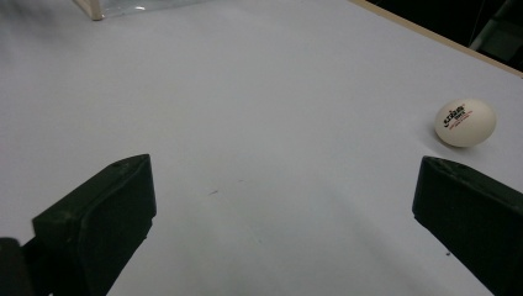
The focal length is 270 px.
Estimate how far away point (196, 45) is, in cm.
28.7
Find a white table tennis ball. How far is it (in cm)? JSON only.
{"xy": [465, 117], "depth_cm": 20.2}
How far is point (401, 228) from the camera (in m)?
0.168
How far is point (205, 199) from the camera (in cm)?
16.6
